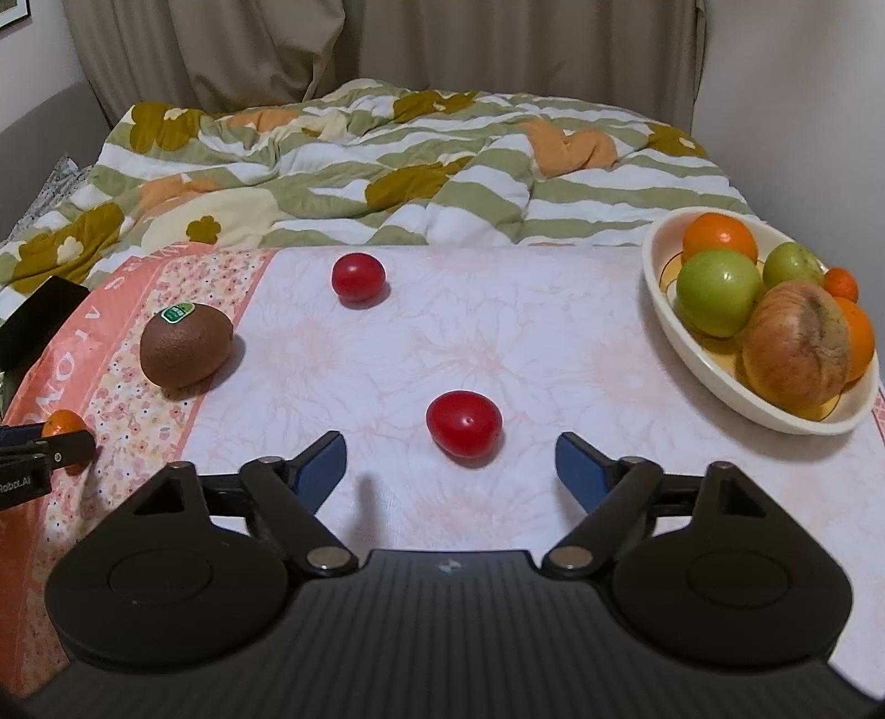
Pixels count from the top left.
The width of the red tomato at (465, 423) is 3.4 cm.
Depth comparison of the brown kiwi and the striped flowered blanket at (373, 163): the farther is the striped flowered blanket.
